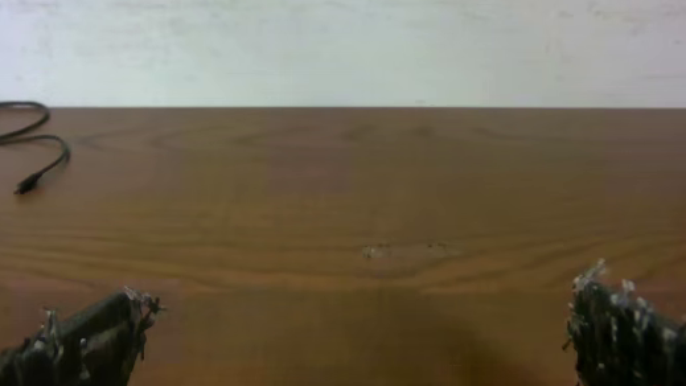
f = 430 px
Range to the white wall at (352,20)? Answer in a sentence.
Measured from the camera, the white wall at (352,20) is 548 mm away.

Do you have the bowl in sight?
nope

